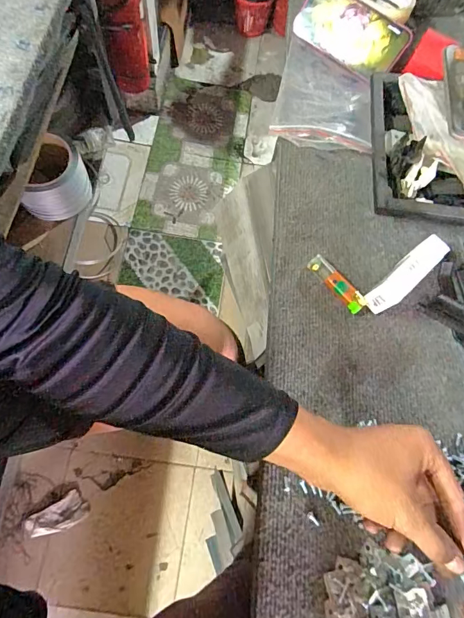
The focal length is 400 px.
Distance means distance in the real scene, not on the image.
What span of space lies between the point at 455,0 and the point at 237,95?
142.2 cm

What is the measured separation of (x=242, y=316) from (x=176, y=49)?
5.882 feet

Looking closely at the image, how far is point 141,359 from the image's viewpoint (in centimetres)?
30.6

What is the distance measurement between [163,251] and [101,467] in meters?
0.778

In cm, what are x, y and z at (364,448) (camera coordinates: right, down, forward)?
(10.2, 10.4, 32.6)

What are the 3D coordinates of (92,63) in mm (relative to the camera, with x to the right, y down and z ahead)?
(-510, -896, 1323)

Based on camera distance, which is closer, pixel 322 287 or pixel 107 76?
pixel 322 287

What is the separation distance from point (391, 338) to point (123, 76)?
57.23 inches

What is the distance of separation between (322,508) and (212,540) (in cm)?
89.6

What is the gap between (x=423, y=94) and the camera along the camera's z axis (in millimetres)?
431

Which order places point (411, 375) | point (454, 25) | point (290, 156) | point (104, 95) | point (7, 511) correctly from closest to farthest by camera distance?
point (411, 375) → point (290, 156) → point (454, 25) → point (7, 511) → point (104, 95)

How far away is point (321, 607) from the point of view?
396 millimetres

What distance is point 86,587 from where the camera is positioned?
1.286 m

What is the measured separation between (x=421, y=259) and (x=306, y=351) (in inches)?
6.12

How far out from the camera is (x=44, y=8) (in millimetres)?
649

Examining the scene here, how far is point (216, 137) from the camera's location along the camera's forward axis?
5.765 ft

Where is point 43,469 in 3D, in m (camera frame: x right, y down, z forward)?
(-0.601, 0.499, 1.337)

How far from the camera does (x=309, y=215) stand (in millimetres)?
489

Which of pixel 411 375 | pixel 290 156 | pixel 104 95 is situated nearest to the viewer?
pixel 411 375

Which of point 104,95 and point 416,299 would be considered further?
point 104,95

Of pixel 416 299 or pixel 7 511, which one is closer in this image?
pixel 416 299

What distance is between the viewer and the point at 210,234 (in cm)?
160.9

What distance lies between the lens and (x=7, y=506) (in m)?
1.293
